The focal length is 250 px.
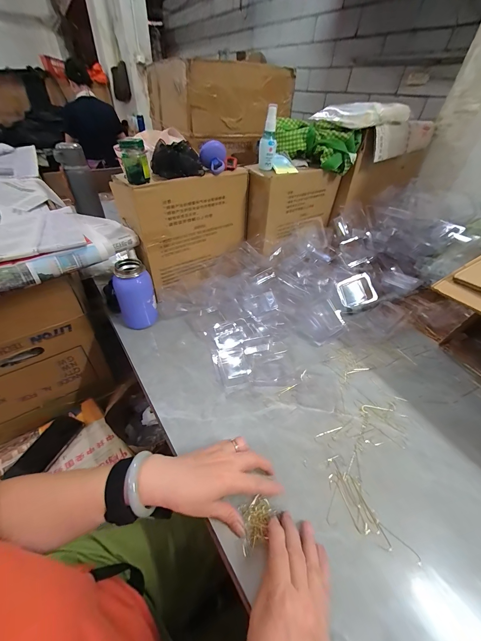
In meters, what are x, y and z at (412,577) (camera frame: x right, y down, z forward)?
(0.198, 0.296, 0.291)

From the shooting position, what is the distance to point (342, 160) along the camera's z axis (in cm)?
64.5

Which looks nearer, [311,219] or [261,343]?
[261,343]

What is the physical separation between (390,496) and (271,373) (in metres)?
0.250

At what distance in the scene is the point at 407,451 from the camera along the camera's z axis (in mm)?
398

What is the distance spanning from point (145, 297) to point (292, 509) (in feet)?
1.460

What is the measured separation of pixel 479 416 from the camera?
0.459m

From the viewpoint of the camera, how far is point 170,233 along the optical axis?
0.566 meters

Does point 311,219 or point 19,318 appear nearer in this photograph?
point 19,318

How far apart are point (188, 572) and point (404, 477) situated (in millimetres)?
365

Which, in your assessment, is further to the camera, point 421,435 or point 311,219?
point 311,219

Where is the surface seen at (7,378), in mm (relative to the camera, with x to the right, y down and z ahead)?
(-551, 138, 597)

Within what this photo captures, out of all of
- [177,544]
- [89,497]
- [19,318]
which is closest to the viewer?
[89,497]

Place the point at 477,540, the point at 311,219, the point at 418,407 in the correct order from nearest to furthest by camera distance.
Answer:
the point at 477,540 → the point at 418,407 → the point at 311,219

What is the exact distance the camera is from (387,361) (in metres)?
0.542

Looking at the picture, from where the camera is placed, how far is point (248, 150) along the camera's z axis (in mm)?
772

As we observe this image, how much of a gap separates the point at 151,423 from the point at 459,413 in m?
0.716

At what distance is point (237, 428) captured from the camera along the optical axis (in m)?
0.413

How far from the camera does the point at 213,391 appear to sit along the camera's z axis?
46.0cm

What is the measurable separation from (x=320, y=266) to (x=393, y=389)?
0.344 metres

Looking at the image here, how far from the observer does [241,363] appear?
503mm

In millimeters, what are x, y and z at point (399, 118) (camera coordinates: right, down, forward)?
(404, -514, 642)

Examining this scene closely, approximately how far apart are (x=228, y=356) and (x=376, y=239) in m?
0.568
